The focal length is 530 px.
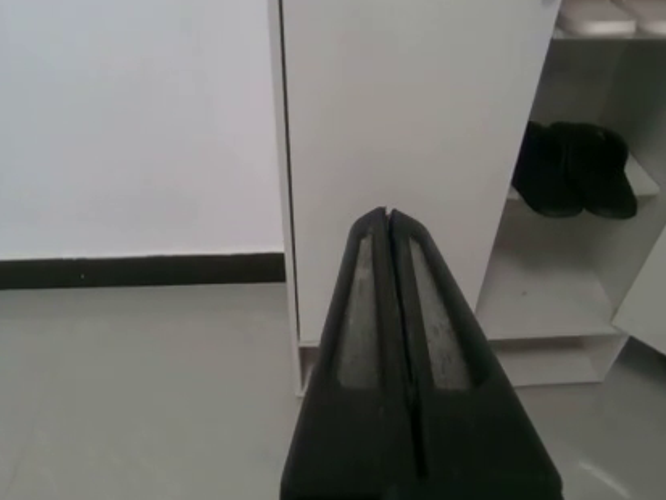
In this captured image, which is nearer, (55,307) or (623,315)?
(623,315)

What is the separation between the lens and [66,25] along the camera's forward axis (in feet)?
2.154

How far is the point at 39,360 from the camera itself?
2.760 feet

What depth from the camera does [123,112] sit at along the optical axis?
29.00 inches

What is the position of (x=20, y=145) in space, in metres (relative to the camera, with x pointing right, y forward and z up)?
(-0.451, 0.762, 0.150)

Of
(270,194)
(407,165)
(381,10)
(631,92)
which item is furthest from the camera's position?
(270,194)

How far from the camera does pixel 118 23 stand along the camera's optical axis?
2.159 feet

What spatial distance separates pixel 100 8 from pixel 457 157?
47.4 centimetres

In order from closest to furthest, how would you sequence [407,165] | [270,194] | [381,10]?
[381,10], [407,165], [270,194]

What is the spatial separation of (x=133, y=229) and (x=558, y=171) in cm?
65.3

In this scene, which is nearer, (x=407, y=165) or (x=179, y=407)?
(x=407, y=165)

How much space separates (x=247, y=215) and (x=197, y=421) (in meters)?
0.328

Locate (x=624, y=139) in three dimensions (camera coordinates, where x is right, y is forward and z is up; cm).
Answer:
(40.2, 71.0, 15.2)

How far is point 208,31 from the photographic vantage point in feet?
2.196

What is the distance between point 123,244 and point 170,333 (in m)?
0.169

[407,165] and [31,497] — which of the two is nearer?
[407,165]

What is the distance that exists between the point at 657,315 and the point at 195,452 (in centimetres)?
64.9

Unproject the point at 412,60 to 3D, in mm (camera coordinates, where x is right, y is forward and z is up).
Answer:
(66, 440, 159)

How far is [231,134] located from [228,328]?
32.3 cm

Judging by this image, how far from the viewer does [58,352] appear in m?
0.851

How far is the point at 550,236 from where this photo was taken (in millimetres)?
867

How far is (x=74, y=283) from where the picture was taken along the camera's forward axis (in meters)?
0.929

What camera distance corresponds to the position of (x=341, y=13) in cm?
40.8
